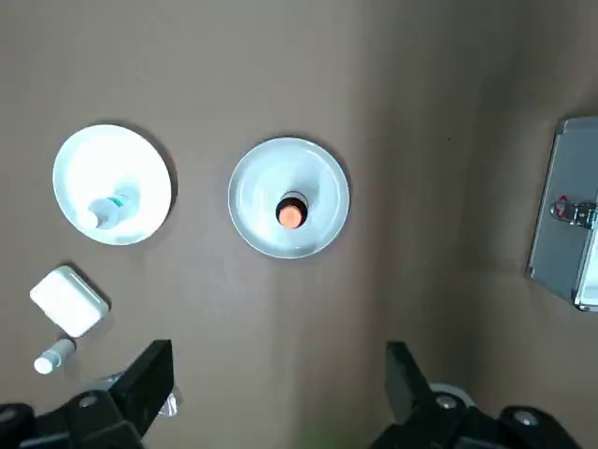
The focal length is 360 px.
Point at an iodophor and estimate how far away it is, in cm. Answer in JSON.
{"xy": [291, 212], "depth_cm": 47.0}
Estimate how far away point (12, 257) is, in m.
0.602
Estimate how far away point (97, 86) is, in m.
0.535
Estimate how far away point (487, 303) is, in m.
0.599
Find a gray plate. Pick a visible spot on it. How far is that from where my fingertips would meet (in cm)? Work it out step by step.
Where the fingertips would meet: at (281, 347), depth ~ 15.6 cm
Gray plate: at (321, 178), depth ~ 55.3 cm
Ahead = object depth - fingertip depth = 55.3 - 15.6 = 39.7 cm
Right of the fingertips ~ 4.1 cm
Down from the fingertips ~ -12.9 cm
Total distance = sqrt(ahead**2 + right**2 + down**2) = sqrt(39.7**2 + 4.1**2 + (-12.9)**2) = 41.9 cm
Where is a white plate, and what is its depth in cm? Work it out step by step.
Position in the image: (140, 165)
Opposite edges: (67, 140), (156, 229)
Span in the image = sqrt((156 - 67)**2 + (229 - 140)**2) = 126 px
Physical span ~ 18.5 cm
Depth = focal length * physical span / span in the image = 360 * 18.5 / 126 = 52.9 cm
